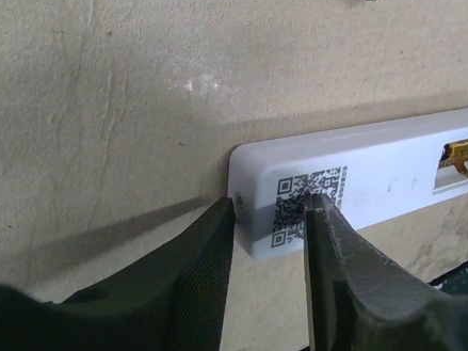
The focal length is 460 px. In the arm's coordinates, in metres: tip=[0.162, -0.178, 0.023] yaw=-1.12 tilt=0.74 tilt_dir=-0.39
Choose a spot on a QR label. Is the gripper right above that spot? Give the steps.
QR label: pixel (321, 182)
Spot straight below the gripper: (274, 200)
Gap right in the picture ~ 0.017 m
Gap up in the picture ~ 0.003 m
Picture right, in the arm's axes = (cos(yaw), sin(yaw)) = (cos(-1.12), sin(-1.12)) = (0.436, -0.900)
Picture up, in the arm's axes = (-sin(yaw), cos(yaw)) = (0.900, 0.436)
Move = gap right * picture right + gap up * picture up = 0.017 * (0.436, -0.900) + 0.003 * (0.900, 0.436) = (0.010, -0.014) m
Target = tip + move = (0.162, -0.178) + (0.010, -0.014) = (0.172, -0.192) m
Distance to move = sqrt(0.010**2 + (-0.014)**2) = 0.017 m
Lined up (within 0.02 m)? 0.017 < 0.02, so yes
